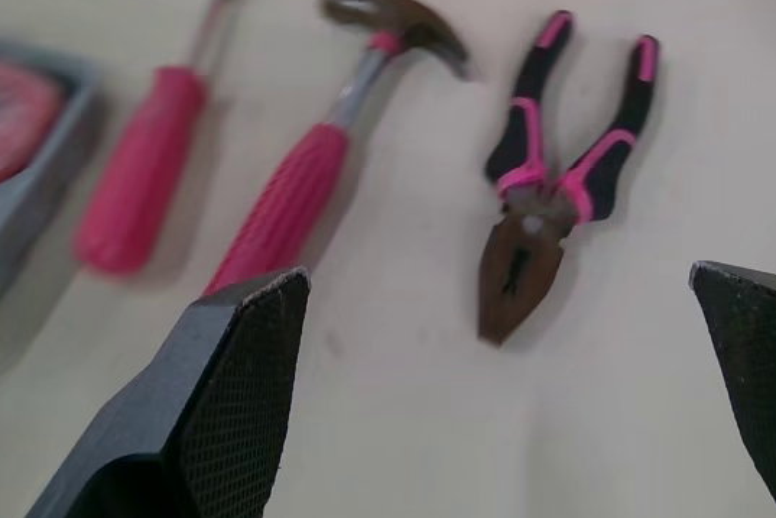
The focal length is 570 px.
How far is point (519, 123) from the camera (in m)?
0.212
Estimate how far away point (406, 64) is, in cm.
23.8
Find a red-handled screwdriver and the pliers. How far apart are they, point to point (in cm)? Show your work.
Red-handled screwdriver: at (119, 230), depth ≈ 18.3 cm
Pliers: at (542, 209), depth ≈ 19.6 cm
Gap across the image ≈ 14.0 cm
Depth gap = 19.6 - 18.3 = 1.3 cm
Total distance = √(gap across the image² + depth gap²) = √(14.0² + 1.3²) = 14.1 cm
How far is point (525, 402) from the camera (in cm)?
17.7
